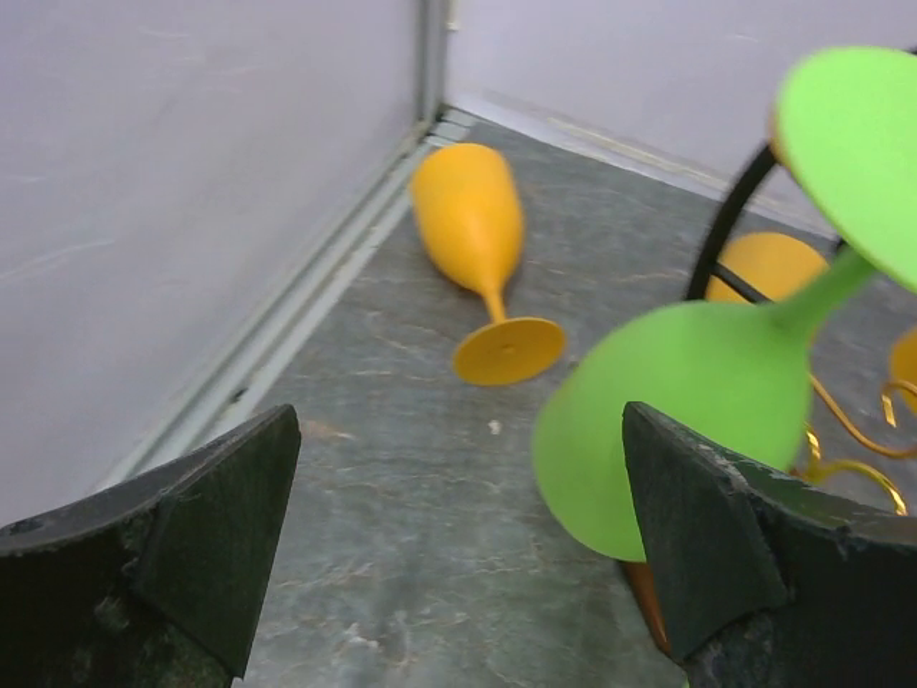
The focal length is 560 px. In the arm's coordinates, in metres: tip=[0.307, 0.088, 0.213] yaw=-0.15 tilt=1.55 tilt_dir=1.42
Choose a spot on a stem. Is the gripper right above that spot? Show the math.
Stem: at (804, 311)
Going straight down, the gripper lands at: (428, 603)
Offset right in the picture ≈ 0.084 m
Offset up in the picture ≈ 0.015 m
Picture right, in the arm's axes = (cos(yaw), sin(yaw)) = (cos(-0.15), sin(-0.15)) = (0.989, -0.149)
Picture up, in the arm's axes = (-sin(yaw), cos(yaw)) = (0.149, 0.989)
Move = offset right × picture right + offset up × picture up = 0.084 × (0.989, -0.149) + 0.015 × (0.149, 0.989) = (0.085, 0.002) m
Target = tip + move = (0.307, 0.088) + (0.085, 0.002) = (0.392, 0.090) m
Distance to move = √(0.085² + 0.002²) = 0.085 m
Lined up (within 0.02 m)? 0.085 ≥ 0.02, so no
